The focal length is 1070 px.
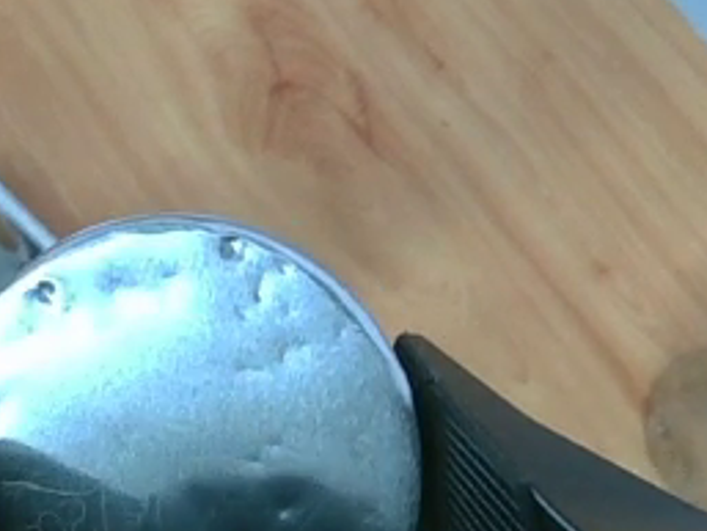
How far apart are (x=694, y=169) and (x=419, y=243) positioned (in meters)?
0.114

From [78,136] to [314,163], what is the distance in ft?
0.315

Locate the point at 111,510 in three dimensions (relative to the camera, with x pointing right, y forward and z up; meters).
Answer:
(-0.025, 0.108, -0.025)

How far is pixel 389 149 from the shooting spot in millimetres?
432

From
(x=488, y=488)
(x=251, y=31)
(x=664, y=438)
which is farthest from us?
(x=251, y=31)

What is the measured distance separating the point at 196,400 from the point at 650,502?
0.044 meters

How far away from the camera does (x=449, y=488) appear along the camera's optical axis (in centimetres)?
11.8

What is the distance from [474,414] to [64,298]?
1.77 inches

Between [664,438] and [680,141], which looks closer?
[664,438]

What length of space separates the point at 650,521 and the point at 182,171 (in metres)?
0.349

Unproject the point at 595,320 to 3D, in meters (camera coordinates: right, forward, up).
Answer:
(0.090, 0.425, -0.021)

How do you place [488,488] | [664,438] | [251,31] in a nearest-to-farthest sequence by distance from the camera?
[488,488] → [664,438] → [251,31]

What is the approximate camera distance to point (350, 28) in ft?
1.451

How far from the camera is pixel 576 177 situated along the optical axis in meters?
0.438

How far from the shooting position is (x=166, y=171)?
42.0cm

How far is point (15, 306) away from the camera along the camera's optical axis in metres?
0.110

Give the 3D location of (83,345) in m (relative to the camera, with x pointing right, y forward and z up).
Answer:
(-0.028, 0.110, -0.008)

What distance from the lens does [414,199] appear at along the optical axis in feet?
1.406

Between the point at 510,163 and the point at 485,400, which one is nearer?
the point at 485,400

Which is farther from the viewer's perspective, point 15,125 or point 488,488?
point 15,125

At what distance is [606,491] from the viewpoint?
0.096 m

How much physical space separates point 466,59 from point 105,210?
0.522ft

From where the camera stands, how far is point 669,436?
1.341 feet
